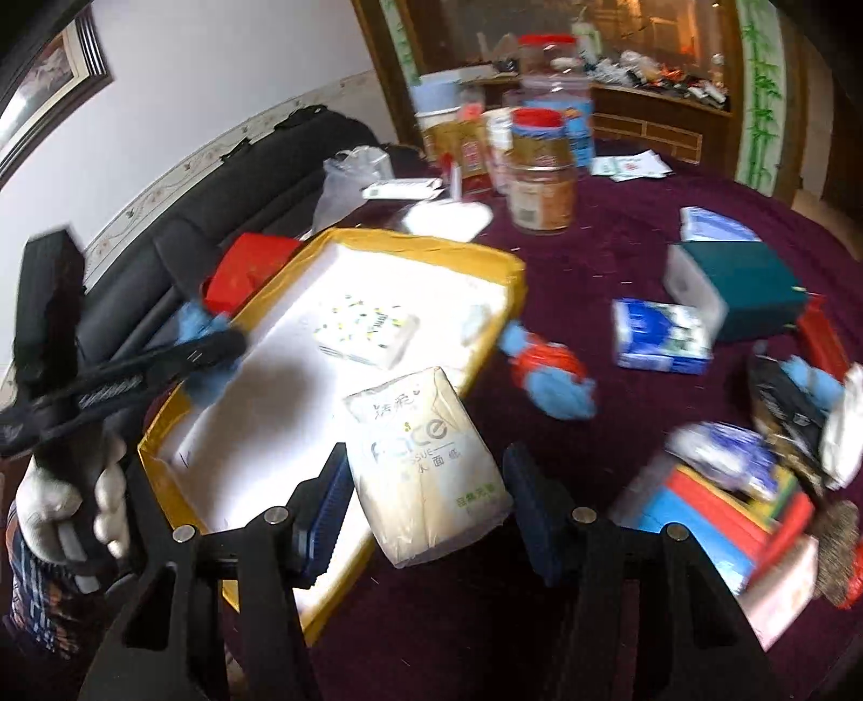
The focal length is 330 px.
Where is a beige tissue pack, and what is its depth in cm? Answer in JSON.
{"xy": [420, 425], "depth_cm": 11.7}
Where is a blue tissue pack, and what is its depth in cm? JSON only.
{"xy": [660, 337], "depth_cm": 19.7}
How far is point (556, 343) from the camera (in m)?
0.25
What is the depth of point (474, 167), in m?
0.37
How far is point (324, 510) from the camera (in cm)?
8.0
